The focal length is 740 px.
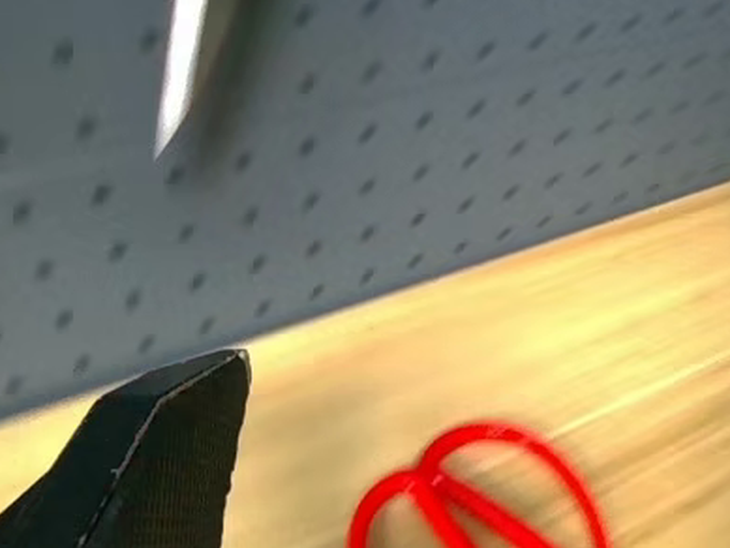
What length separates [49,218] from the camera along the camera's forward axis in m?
0.26

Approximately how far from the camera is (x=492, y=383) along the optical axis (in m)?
0.30

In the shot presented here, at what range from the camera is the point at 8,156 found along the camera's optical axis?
240 mm

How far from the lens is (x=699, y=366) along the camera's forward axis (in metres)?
0.31

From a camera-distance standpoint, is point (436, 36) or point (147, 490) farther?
point (436, 36)

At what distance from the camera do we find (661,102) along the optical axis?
350mm

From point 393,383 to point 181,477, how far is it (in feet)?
0.73

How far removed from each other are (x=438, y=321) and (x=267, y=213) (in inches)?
3.44

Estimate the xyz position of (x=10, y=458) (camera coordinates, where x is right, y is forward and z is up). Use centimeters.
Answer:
(-12.7, 27.3, -6.7)

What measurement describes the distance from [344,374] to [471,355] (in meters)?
0.05

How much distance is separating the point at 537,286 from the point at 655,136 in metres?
0.10

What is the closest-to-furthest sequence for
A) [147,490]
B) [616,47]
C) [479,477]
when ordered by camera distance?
[147,490]
[479,477]
[616,47]

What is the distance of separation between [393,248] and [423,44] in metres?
0.10

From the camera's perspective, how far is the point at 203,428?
0.09 metres

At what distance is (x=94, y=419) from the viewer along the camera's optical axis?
7.8 cm

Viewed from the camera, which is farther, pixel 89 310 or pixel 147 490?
pixel 89 310

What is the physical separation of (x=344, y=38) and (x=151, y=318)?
0.438 ft

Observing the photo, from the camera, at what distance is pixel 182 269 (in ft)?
0.97

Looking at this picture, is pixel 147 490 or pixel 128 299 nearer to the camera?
pixel 147 490

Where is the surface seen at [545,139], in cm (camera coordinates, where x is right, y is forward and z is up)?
(8.2, 33.4, 6.1)

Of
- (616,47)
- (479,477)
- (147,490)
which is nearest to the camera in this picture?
(147,490)

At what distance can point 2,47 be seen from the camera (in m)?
0.22

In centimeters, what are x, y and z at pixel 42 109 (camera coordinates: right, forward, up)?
(-9.7, 23.4, 4.9)
